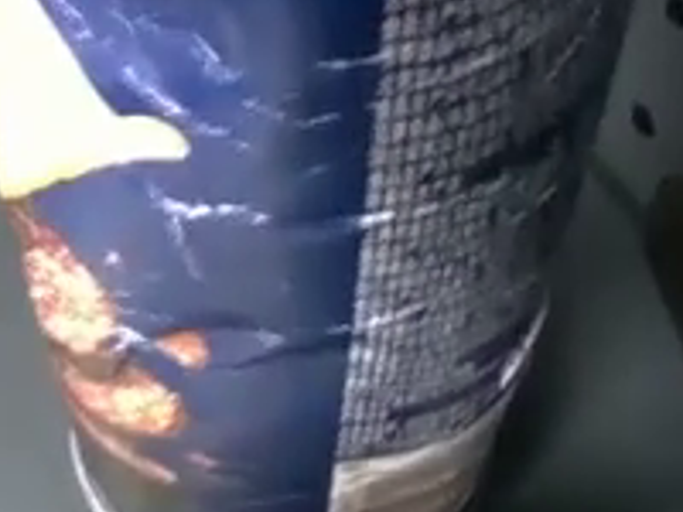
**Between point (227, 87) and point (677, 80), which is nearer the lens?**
point (227, 87)

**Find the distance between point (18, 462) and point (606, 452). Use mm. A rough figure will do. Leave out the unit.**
93

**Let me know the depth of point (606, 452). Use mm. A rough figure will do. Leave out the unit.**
182

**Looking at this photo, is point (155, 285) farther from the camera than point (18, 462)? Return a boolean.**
false

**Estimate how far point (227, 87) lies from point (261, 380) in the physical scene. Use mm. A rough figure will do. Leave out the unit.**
41

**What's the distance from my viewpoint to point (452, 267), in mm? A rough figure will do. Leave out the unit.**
101

